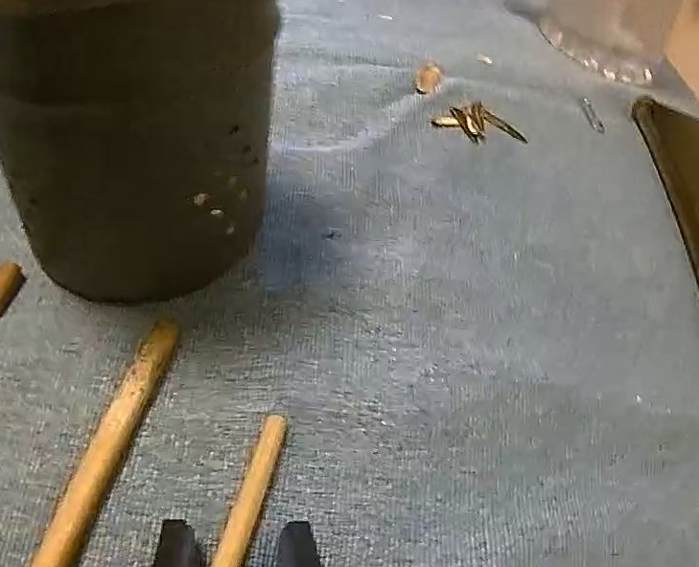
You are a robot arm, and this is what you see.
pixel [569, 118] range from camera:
0.260 meters
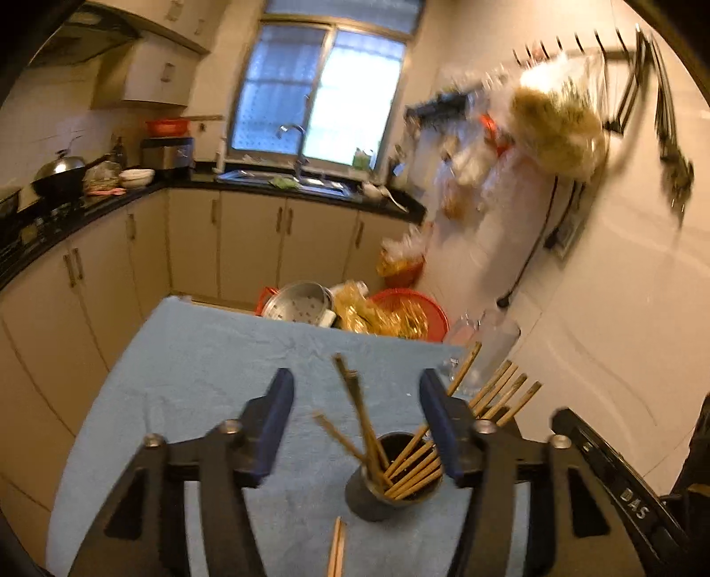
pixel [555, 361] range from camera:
0.464 meters
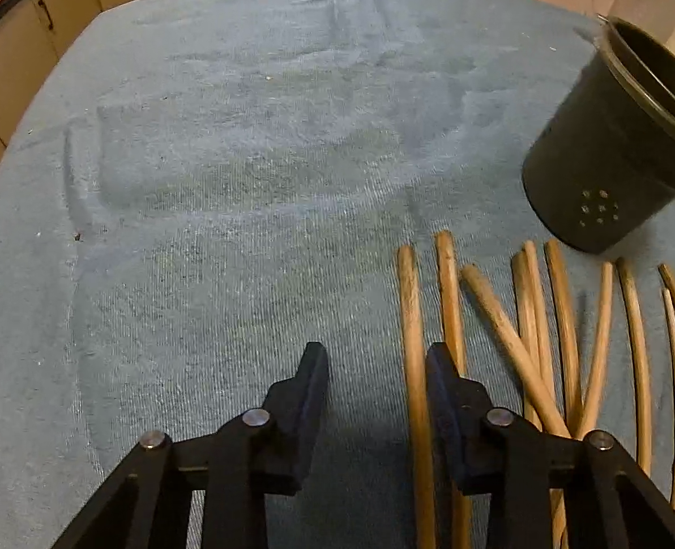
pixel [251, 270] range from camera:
0.142 meters
